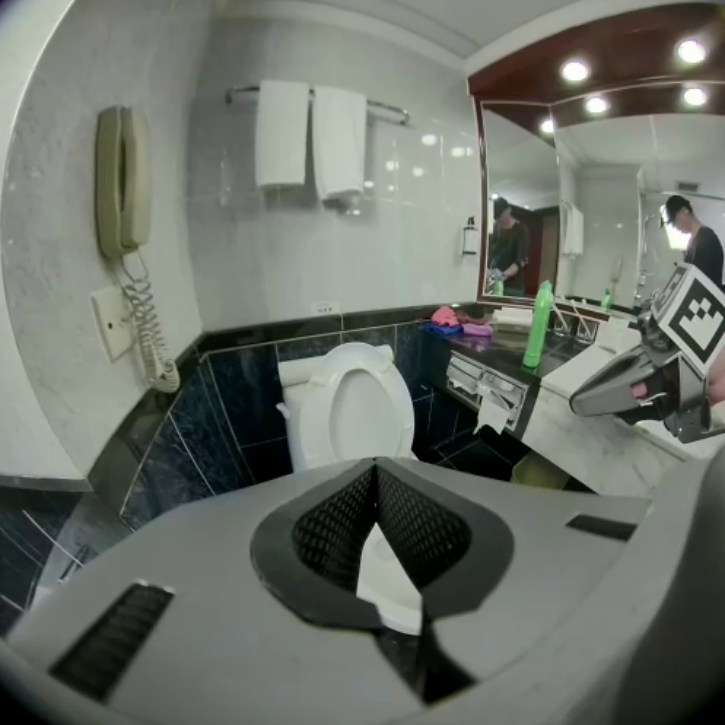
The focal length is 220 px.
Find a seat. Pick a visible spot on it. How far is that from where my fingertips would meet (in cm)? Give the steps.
Where the fingertips would meet: pixel (386, 451), depth ≈ 11.0 cm
Seat: pixel (353, 356), depth ≈ 59.3 cm
Forward = object depth - fingertip depth = 59.3 - 11.0 = 48.3 cm
Right of the fingertips ≈ -5.7 cm
Down from the fingertips ≈ -3.6 cm
Straight-line distance = √(forward² + right² + down²) = √(48.3² + (-5.7)² + (-3.6)²) = 48.8 cm
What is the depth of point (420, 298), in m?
0.884
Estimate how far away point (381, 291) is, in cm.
79.9
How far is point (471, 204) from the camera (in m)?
0.839
